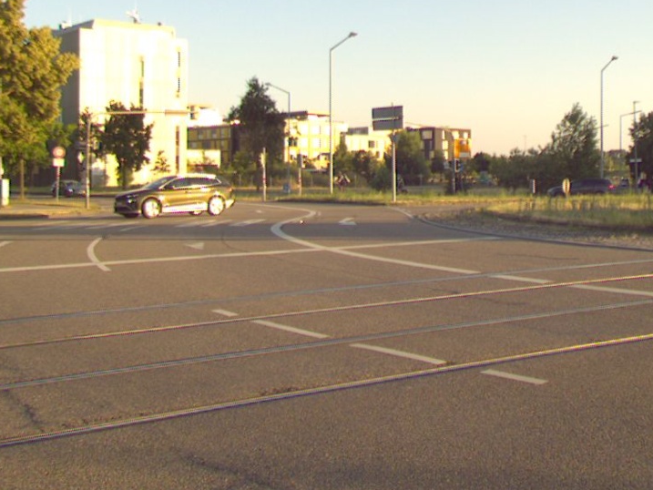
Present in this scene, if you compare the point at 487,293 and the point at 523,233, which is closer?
the point at 487,293

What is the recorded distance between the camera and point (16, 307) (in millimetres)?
10752

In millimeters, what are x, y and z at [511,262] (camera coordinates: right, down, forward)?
(2890, 265, 14015)

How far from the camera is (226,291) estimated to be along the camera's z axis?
11.4 m

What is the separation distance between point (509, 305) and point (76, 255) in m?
10.8

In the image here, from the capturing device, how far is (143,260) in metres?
16.5

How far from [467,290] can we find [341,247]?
24.6 ft

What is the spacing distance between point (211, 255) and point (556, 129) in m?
63.6

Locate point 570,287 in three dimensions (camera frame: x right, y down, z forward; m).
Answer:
(2.99, 0.50, 10.98)

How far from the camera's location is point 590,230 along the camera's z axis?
63.6 feet

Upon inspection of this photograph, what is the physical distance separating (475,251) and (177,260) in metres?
5.29

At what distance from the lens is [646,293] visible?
10081 millimetres

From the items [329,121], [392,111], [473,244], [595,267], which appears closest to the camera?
[595,267]

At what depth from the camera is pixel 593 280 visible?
11685 mm

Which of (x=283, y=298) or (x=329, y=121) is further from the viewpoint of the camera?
(x=329, y=121)

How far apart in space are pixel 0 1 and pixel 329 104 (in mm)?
22928

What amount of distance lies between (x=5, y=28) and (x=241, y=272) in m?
28.5

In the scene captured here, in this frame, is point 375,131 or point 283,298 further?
point 375,131

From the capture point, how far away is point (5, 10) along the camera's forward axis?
37969 millimetres

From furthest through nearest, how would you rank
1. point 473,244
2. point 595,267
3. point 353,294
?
point 473,244, point 595,267, point 353,294

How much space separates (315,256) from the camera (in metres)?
16.3

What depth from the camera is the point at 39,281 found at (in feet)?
43.7

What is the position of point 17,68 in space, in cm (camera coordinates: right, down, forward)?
(-1270, -714, 3827)
